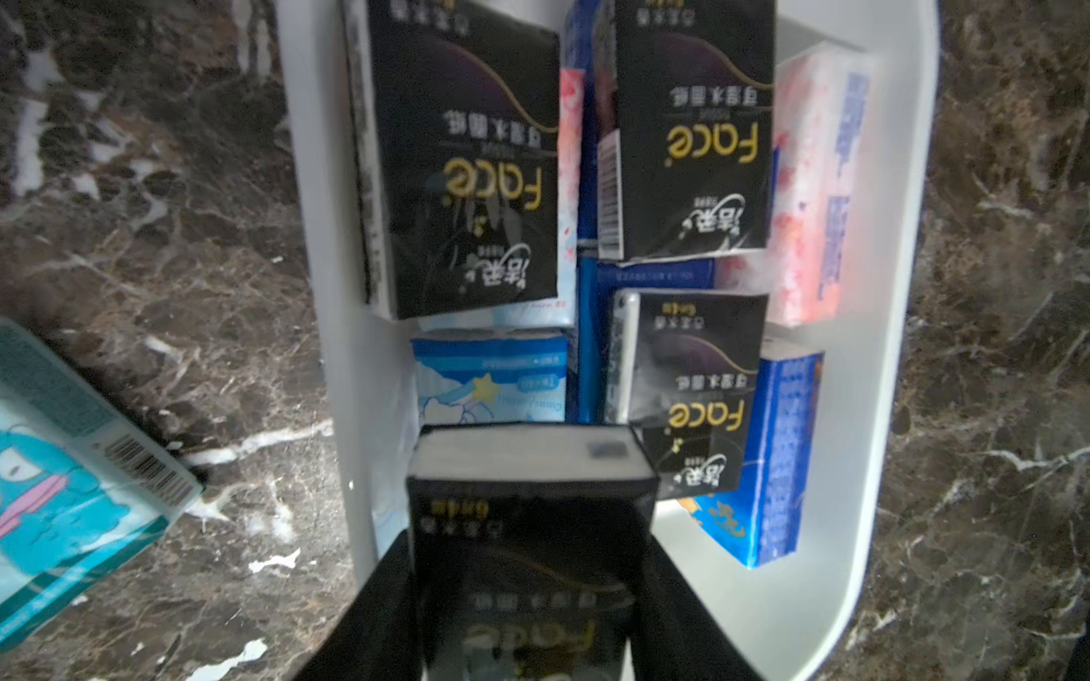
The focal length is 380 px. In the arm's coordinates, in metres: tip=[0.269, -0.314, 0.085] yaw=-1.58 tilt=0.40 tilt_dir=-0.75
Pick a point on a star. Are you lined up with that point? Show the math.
Star: pixel (485, 390)
Going straight down, the gripper lands at: (535, 547)
Offset right in the picture ≈ -0.006 m
Offset up in the picture ≈ 0.027 m
Picture right, in the arm's axes = (cos(yaw), sin(yaw)) = (cos(-1.58), sin(-1.58)) = (-0.009, -1.000)
Picture up, in the arm's axes = (-sin(yaw), cos(yaw)) = (1.000, -0.009)
Move = offset right · picture right + offset up · picture up = -0.006 · (-0.009, -1.000) + 0.027 · (1.000, -0.009) = (0.027, 0.006) m
Target = tip + move = (0.269, -0.314) + (0.027, 0.006) = (0.296, -0.308) m
Distance to move = √(0.027² + 0.006²) = 0.028 m
Lined up (within 0.02 m)? 0.028 ≥ 0.02, so no
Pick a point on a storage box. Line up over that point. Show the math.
Storage box: pixel (885, 354)
Going straight down, the gripper lands at: (535, 547)
Offset right in the picture ≈ 0.115 m
Offset up in the picture ≈ 0.038 m
Picture right, in the arm's axes = (cos(yaw), sin(yaw)) = (cos(-1.58), sin(-1.58)) = (-0.009, -1.000)
Picture up, in the arm's axes = (-sin(yaw), cos(yaw)) = (1.000, -0.009)
Move = offset right · picture right + offset up · picture up = 0.115 · (-0.009, -1.000) + 0.038 · (1.000, -0.009) = (0.037, -0.115) m
Target = tip + move = (0.269, -0.314) + (0.037, -0.115) = (0.306, -0.429) m
Distance to move = √(0.037² + (-0.115)²) = 0.121 m
Lined up already (within 0.02 m)? 0.121 ≥ 0.02, so no
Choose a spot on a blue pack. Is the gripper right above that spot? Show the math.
Blue pack: pixel (779, 460)
Going straight down, the gripper lands at: (535, 547)
Offset right in the picture ≈ 0.091 m
Offset up in the picture ≈ 0.002 m
Picture right, in the arm's axes = (cos(yaw), sin(yaw)) = (cos(-1.58), sin(-1.58)) = (-0.009, -1.000)
Picture up, in the arm's axes = (-sin(yaw), cos(yaw)) = (1.000, -0.009)
Move = offset right · picture right + offset up · picture up = 0.091 · (-0.009, -1.000) + 0.002 · (1.000, -0.009) = (0.001, -0.091) m
Target = tip + move = (0.269, -0.314) + (0.001, -0.091) = (0.270, -0.405) m
Distance to move = √(0.001² + (-0.091)²) = 0.091 m
Lined up (within 0.02 m)? 0.091 ≥ 0.02, so no
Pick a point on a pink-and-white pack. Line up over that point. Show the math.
Pink-and-white pack: pixel (819, 177)
Going straight down, the gripper lands at: (535, 547)
Offset right in the picture ≈ 0.092 m
Offset up in the picture ≈ 0.089 m
Picture right, in the arm's axes = (cos(yaw), sin(yaw)) = (cos(-1.58), sin(-1.58)) = (-0.009, -1.000)
Picture up, in the arm's axes = (-sin(yaw), cos(yaw)) = (1.000, -0.009)
Move = offset right · picture right + offset up · picture up = 0.092 · (-0.009, -1.000) + 0.089 · (1.000, -0.009) = (0.088, -0.093) m
Target = tip + move = (0.269, -0.314) + (0.088, -0.093) = (0.357, -0.407) m
Distance to move = √(0.088² + (-0.093)²) = 0.128 m
Lined up already (within 0.02 m)? 0.128 ≥ 0.02, so no
